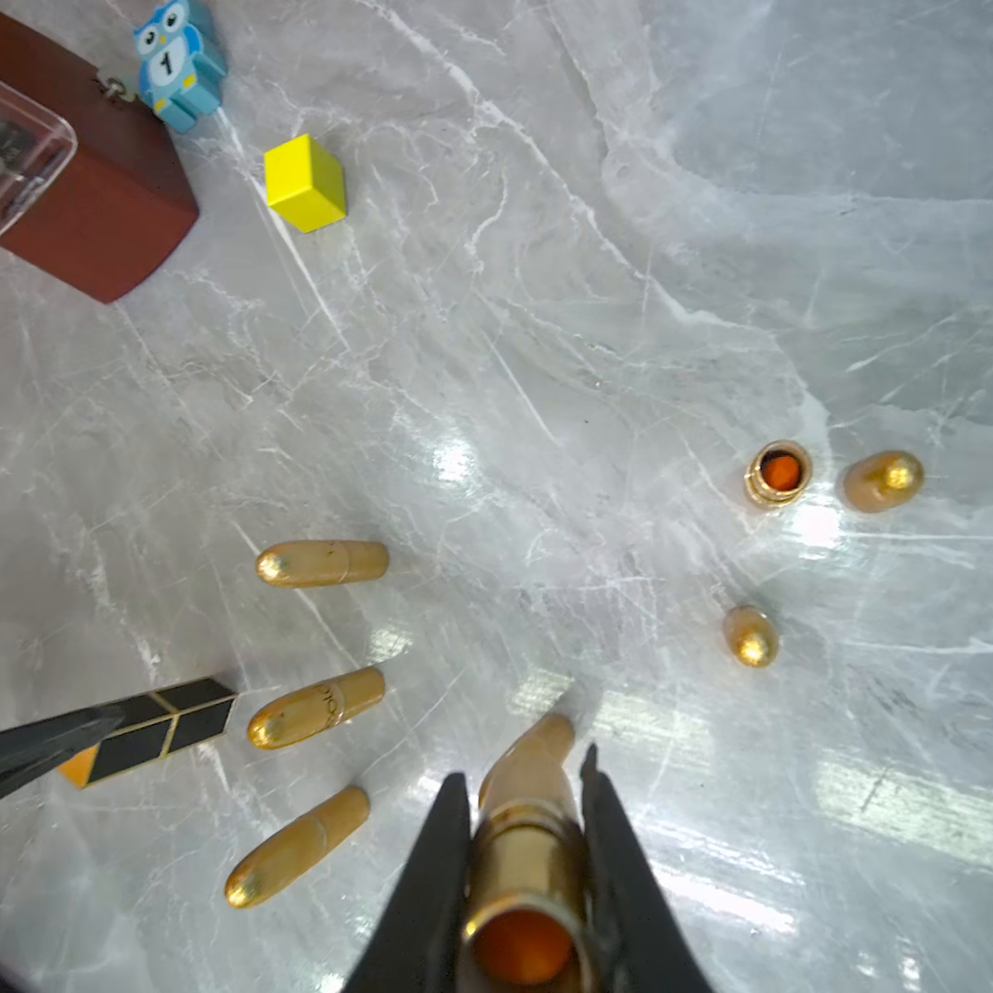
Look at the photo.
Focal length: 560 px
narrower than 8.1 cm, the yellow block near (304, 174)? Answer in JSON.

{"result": true}

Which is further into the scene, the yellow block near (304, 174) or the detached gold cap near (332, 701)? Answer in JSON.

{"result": "yellow block"}

